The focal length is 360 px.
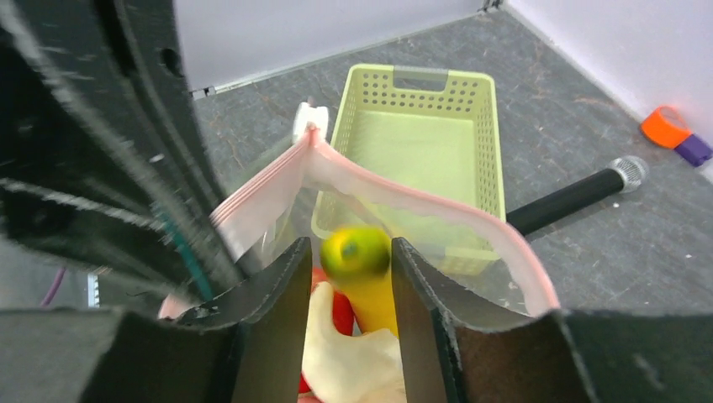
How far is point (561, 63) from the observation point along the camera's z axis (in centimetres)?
65.8

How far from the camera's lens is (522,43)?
0.692 metres

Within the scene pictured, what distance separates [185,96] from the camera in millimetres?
111

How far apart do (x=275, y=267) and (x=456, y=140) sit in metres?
0.502

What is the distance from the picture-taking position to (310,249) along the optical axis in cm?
13.1

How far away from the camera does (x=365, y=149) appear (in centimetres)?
55.6

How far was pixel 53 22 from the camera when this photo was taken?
84 millimetres

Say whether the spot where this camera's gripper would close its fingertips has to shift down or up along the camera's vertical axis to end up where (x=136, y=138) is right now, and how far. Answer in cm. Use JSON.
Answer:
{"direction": "up", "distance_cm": 3.4}

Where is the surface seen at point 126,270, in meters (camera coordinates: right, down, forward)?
(-0.071, 0.021, 0.113)

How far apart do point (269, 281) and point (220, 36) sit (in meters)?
0.660

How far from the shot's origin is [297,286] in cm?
10.7

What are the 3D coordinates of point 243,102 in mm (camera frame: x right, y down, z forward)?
(-191, -173, 621)

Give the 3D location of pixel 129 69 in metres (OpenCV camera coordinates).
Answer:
(-0.063, -0.037, 0.100)

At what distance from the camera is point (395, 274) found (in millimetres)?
129

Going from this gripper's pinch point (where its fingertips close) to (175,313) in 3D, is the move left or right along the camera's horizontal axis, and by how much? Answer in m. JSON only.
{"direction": "left", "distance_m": 0.056}

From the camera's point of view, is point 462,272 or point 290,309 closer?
point 290,309

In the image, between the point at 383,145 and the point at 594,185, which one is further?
the point at 383,145

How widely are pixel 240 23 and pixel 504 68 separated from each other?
0.478 metres

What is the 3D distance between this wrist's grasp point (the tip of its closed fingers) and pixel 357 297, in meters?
0.025

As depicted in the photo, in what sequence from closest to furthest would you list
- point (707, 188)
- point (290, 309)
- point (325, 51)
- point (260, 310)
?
point (260, 310) → point (290, 309) → point (707, 188) → point (325, 51)

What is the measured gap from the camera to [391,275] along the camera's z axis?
143 mm

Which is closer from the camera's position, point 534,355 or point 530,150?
point 534,355

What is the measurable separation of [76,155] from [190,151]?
35 mm

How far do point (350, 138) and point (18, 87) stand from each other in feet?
1.545

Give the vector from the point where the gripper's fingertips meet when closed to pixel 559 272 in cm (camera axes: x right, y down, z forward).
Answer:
(25.6, 7.0, 29.8)

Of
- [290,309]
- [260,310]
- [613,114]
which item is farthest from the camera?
[613,114]

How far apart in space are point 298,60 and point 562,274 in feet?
1.841
